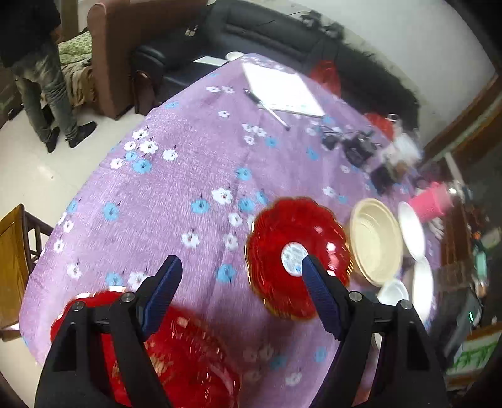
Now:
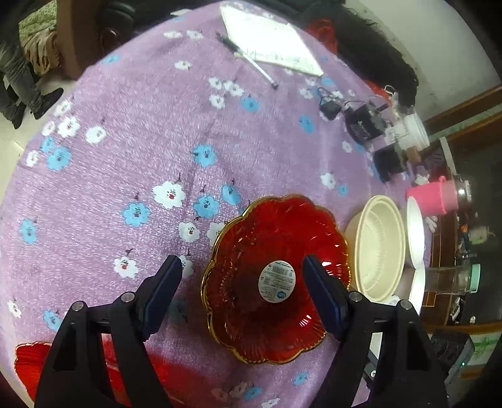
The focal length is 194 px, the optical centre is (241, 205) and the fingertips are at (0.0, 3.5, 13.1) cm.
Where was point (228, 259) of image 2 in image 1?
[260, 239]
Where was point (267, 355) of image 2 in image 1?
[292, 311]
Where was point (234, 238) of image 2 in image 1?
[263, 225]
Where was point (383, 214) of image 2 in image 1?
[377, 215]
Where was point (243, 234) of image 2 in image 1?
[269, 223]
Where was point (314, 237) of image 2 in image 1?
[320, 228]
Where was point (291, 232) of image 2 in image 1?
[303, 224]
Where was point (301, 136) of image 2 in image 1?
[308, 162]
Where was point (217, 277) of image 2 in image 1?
[254, 251]
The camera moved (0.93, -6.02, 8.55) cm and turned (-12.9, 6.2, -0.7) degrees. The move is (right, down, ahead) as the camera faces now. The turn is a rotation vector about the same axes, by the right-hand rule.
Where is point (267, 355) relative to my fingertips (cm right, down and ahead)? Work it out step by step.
Same point in image 1: (292, 311)
Lens distortion: too large to triangulate
Depth: about 13.7 cm
Right of the camera: about 2.4 cm
Down from the camera: about 13.6 cm
From the fingertips = (right, down, depth) - fingertips = (2.4, 13.6, 13.7) - (0.0, 3.5, 13.1) = (2.4, 10.1, 0.6) cm
Between the fingers? no
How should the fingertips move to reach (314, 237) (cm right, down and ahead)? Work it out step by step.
Same point in image 1: (320, 228)
Lens distortion: small
Corrected for the turn = (320, 228) rotated by (12.9, -6.2, 0.7) degrees = (296, 185)
Shift in y = 185 - 237 = -52 px
Pixels from centre = 185 - 205 = -20 px
Depth = (focal length * move down - pixels from centre * move ahead) / shift = (194 * (-6.02) - (-20) * 8.55) / (-52) = (-1167.88 - (-171)) / (-52) = -996.88 / (-52) = 19.2 cm
Right of the camera: about 7.7 cm
Down from the camera: about 3.3 cm
From the fingertips = (right, down, depth) - fingertips = (7.7, 3.3, 19.2) - (0.0, 3.5, 13.1) = (7.7, -0.2, 6.1) cm
Between the fingers? no
